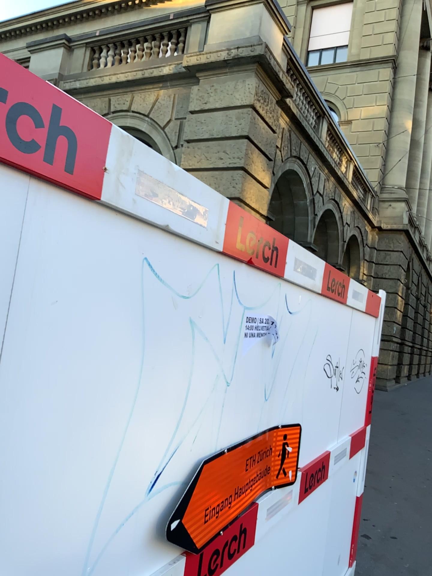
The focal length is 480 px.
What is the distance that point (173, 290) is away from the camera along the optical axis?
46.5 inches

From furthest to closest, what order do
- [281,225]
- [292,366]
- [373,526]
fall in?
[373,526] → [292,366] → [281,225]

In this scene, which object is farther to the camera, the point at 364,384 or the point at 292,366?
the point at 364,384

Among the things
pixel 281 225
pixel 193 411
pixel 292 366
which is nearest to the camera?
pixel 193 411

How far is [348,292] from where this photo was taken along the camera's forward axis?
2.76m

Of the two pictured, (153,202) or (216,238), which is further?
(216,238)

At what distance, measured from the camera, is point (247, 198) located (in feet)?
4.91

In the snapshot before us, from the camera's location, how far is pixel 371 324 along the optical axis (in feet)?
10.6

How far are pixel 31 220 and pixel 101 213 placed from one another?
0.17m

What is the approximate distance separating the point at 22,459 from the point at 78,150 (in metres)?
0.53

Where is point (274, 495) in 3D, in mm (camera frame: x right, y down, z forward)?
(237, 852, 1921)

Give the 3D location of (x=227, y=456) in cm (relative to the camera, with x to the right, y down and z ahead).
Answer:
(4, 54, 149)

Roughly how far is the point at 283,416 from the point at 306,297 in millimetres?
519

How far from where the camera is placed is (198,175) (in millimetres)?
1225

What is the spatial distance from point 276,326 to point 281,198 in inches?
18.4

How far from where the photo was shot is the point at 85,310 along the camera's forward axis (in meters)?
0.92

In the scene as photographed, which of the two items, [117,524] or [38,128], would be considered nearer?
[38,128]

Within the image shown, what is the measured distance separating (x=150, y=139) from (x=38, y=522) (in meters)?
0.78

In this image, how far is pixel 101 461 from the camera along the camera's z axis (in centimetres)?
98

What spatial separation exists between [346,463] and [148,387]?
2.46 m

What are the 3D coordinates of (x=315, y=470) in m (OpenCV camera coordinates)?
(0.46, 0.87, 2.21)

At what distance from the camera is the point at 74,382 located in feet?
2.95

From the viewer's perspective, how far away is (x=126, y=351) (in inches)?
40.6
